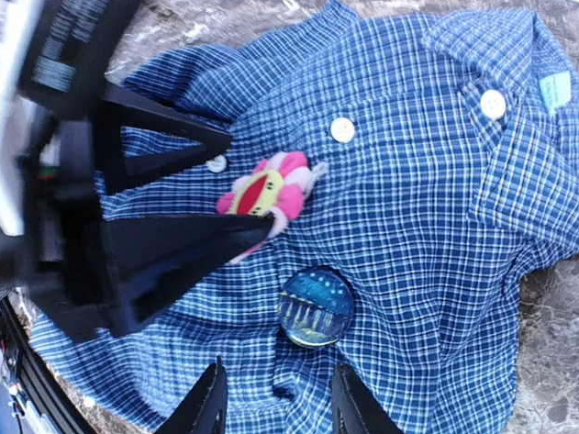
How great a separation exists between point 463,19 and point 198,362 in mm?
232

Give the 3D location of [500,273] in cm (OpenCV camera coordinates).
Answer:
(10.9, 2.9, 13.5)

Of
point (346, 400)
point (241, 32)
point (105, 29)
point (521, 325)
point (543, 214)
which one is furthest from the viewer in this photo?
point (241, 32)

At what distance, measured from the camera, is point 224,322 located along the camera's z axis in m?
0.177

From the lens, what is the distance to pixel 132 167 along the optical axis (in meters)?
0.161

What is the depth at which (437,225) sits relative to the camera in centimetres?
14.4

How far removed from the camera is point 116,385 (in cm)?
17.1

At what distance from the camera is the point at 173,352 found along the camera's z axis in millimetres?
162

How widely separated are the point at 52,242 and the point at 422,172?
15.5 centimetres

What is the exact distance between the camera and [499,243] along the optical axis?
130mm

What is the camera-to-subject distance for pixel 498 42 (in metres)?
0.116

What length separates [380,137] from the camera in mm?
147

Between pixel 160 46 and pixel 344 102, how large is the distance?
0.960 feet

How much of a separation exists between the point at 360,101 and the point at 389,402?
0.154m

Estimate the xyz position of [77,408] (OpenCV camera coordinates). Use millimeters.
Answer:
(-245, 224, 260)

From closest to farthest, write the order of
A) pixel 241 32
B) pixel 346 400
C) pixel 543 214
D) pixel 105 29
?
pixel 105 29, pixel 346 400, pixel 543 214, pixel 241 32

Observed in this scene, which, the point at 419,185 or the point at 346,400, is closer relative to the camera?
the point at 346,400

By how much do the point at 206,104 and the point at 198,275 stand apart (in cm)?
14.8

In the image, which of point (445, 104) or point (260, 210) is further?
point (260, 210)

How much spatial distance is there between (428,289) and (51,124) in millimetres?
184

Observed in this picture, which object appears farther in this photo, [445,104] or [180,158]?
[180,158]

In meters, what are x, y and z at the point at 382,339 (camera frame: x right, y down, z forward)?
(0.047, 0.062, 0.145)

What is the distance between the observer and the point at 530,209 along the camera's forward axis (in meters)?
0.116
